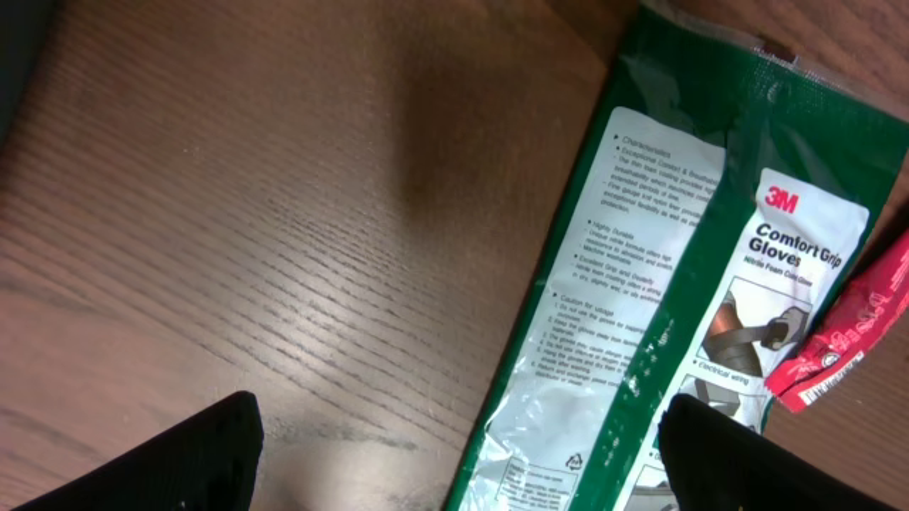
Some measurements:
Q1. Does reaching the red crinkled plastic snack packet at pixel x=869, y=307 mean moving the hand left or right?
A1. Right for the red crinkled plastic snack packet at pixel x=869, y=307.

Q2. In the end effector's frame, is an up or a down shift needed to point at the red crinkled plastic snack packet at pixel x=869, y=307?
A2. In the gripper's own frame, pointing straight at the red crinkled plastic snack packet at pixel x=869, y=307 requires the gripper to move down.

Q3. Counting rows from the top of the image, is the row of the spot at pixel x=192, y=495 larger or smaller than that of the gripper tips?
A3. The row number is larger for the spot at pixel x=192, y=495.

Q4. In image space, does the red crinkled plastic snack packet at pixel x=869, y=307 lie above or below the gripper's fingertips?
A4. In the picture, the red crinkled plastic snack packet at pixel x=869, y=307 is above the gripper's fingertips.

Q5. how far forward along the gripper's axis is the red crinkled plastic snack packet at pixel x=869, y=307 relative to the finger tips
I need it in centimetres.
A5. 10.0 centimetres in the pointing direction.

